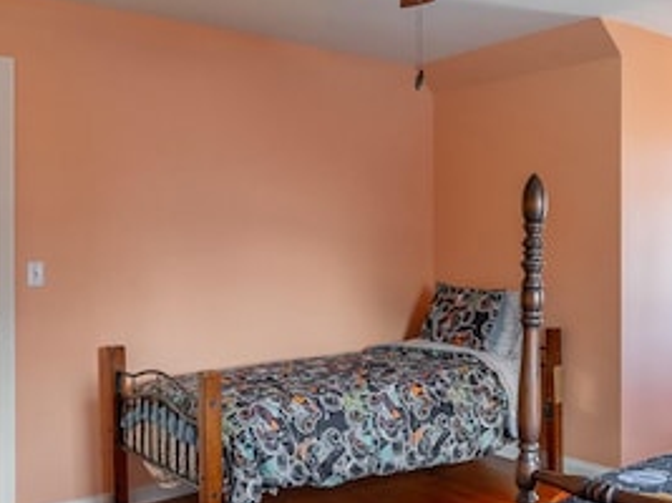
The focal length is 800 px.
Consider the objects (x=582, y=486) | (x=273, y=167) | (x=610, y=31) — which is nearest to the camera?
(x=582, y=486)

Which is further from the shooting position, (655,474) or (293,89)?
(293,89)

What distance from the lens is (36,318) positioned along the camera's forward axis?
3.95m

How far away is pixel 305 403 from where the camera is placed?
350cm

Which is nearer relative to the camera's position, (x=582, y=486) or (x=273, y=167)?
(x=582, y=486)

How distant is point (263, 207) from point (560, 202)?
1648mm

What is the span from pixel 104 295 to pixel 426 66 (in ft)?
7.66

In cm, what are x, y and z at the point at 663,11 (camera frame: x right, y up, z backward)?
(160, 118, -369)

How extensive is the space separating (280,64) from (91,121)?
1.08 meters

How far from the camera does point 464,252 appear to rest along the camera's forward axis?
5003mm

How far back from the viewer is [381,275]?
5.05m

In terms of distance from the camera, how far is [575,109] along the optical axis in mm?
4243

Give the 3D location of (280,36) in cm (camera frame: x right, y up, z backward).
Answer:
(-28, 118, -449)

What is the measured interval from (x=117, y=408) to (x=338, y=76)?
218cm

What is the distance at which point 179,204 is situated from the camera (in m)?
4.31

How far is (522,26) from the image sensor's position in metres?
4.11

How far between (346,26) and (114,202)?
146cm

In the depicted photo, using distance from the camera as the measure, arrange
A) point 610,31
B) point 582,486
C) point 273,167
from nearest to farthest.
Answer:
point 582,486 < point 610,31 < point 273,167

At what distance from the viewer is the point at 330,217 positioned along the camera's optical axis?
482 centimetres

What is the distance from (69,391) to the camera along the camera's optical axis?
4.04 metres

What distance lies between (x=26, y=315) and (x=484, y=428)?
217 centimetres

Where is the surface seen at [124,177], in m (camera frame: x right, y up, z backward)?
(-1.00, 0.37, -4.17)

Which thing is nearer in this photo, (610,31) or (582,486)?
(582,486)
